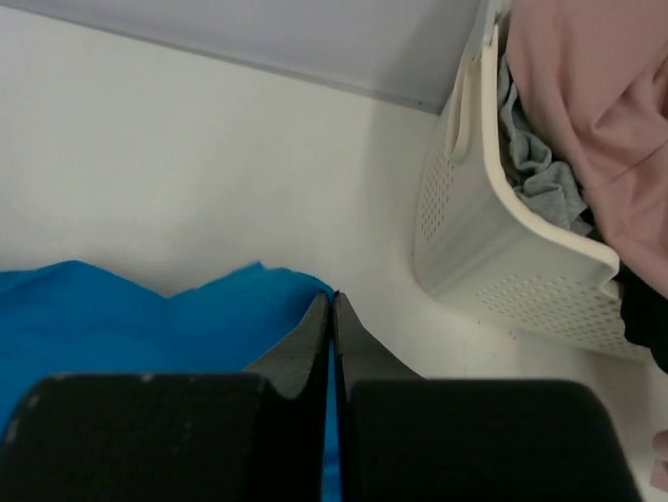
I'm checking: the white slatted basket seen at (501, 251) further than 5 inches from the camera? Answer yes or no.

yes

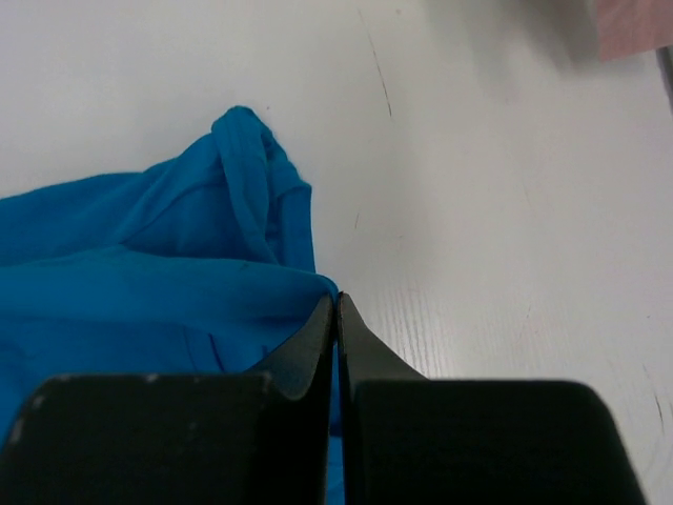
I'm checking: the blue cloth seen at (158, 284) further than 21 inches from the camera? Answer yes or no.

no

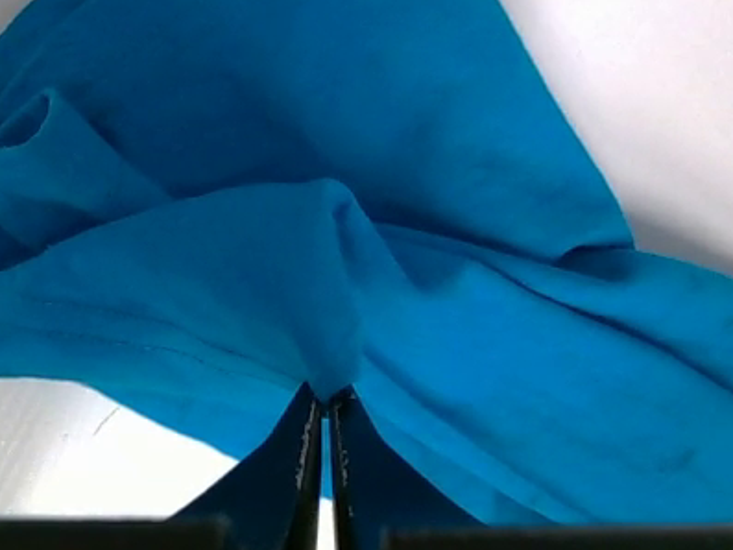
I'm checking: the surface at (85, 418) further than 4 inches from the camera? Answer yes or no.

yes

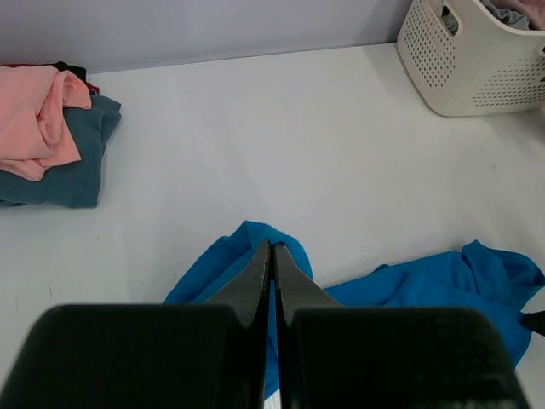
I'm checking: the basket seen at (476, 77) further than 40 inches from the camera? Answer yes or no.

no

